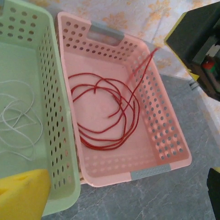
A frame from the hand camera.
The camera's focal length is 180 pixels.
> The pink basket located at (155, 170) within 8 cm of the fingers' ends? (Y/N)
N
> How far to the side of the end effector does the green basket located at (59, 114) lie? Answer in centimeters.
9.0 cm to the left
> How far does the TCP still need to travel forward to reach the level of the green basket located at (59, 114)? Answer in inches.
about 5.5 in
